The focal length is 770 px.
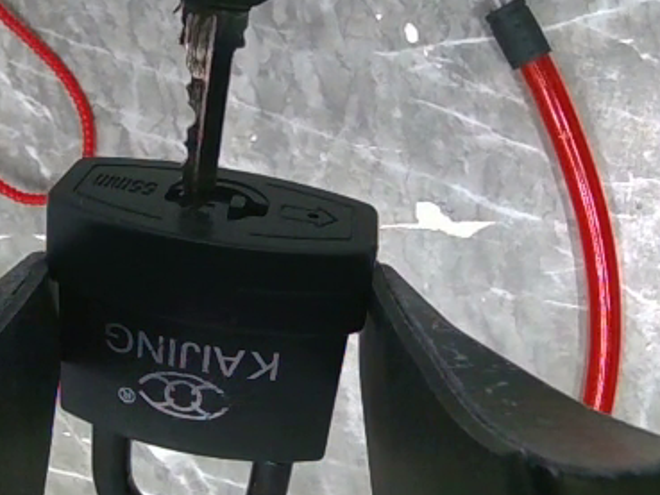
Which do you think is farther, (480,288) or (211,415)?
(480,288)

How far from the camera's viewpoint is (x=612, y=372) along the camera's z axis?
35.3 cm

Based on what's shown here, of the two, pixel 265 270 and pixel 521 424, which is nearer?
pixel 521 424

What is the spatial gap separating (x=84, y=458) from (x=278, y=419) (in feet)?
0.957

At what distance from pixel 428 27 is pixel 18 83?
0.620 feet

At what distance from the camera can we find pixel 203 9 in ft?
0.381

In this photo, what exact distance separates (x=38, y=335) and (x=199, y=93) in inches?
1.82

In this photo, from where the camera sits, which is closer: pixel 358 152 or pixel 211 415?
pixel 211 415

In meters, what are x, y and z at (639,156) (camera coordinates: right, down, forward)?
(0.129, -0.039, 0.337)

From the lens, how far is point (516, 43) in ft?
1.023

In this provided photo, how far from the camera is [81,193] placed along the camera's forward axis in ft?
0.422

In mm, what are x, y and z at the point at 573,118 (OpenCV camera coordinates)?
(98, -53, 322)

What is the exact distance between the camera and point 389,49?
1.086 feet

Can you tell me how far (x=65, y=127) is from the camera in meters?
0.349

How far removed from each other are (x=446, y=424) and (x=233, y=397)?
0.197ft

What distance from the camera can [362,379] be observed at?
143 millimetres

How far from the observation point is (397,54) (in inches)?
13.04
